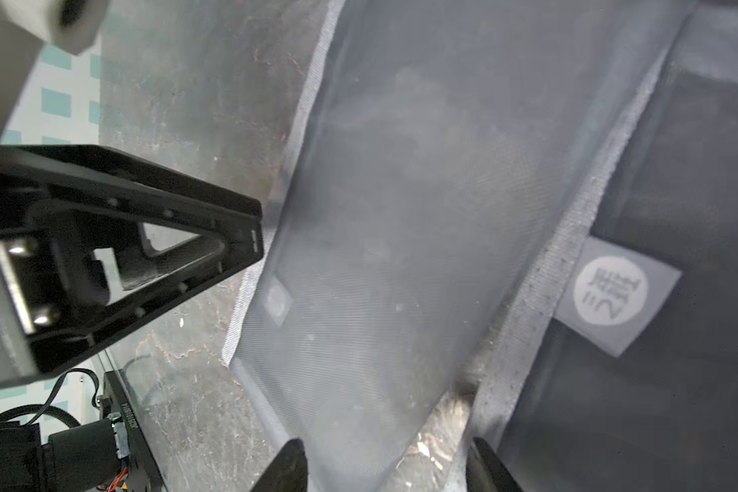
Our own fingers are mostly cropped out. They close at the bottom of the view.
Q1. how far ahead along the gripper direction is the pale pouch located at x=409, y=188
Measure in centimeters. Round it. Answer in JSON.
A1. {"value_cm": 6}

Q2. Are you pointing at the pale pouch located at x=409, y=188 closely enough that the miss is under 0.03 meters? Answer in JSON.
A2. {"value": false}

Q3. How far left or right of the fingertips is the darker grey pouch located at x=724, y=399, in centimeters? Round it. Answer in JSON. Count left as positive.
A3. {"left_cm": -7}

